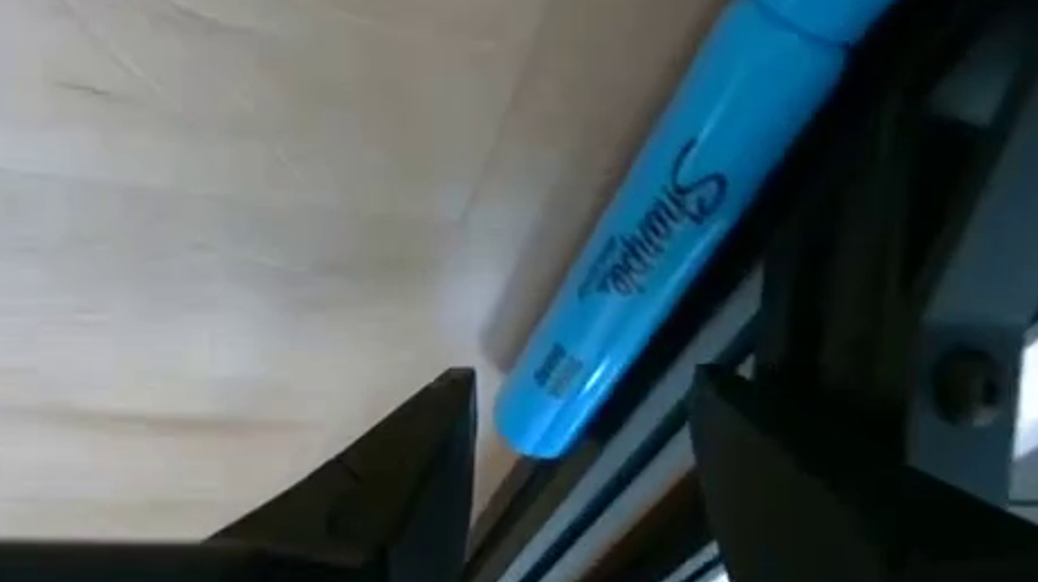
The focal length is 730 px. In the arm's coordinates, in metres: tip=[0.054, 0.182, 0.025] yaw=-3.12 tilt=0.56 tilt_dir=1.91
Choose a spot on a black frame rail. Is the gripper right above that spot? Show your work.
Black frame rail: pixel (843, 288)
Where the gripper would land: (524, 201)
Offset right in the picture ~ 0.040 m
Offset up in the picture ~ 0.012 m (as if seen from straight overhead; perspective puts the point's pixel below the landing spot)
Picture right, in the arm's axes = (cos(yaw), sin(yaw)) = (cos(-3.12), sin(-3.12)) = (-1.000, -0.022)
Picture up, in the arm's axes = (-sin(yaw), cos(yaw)) = (0.022, -1.000)
Move = offset right * picture right + offset up * picture up = 0.040 * (-1.000, -0.022) + 0.012 * (0.022, -1.000) = (-0.040, -0.013) m
Goal = tip + move = (0.054, 0.182) + (-0.040, -0.013) = (0.014, 0.169) m
Length of the move = sqrt((-0.040)**2 + (-0.013)**2) = 0.042 m
Lined up (within 0.02 m)? 0.042 >= 0.02, so no
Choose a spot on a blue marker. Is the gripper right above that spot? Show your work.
Blue marker: pixel (688, 219)
Where the gripper would land: (524, 201)
Offset right in the picture ~ 0.023 m
Offset up in the picture ~ 0.011 m (as if seen from straight overhead; perspective puts the point's pixel below the landing spot)
Picture right, in the arm's axes = (cos(yaw), sin(yaw)) = (cos(-3.12), sin(-3.12)) = (-1.000, -0.022)
Picture up, in the arm's axes = (-sin(yaw), cos(yaw)) = (0.022, -1.000)
Move = offset right * picture right + offset up * picture up = 0.023 * (-1.000, -0.022) + 0.011 * (0.022, -1.000) = (-0.023, -0.012) m
Goal = tip + move = (0.054, 0.182) + (-0.023, -0.012) = (0.031, 0.170) m
Length of the move = sqrt((-0.023)**2 + (-0.012)**2) = 0.026 m
Lined up (within 0.02 m)? 0.026 >= 0.02, so no
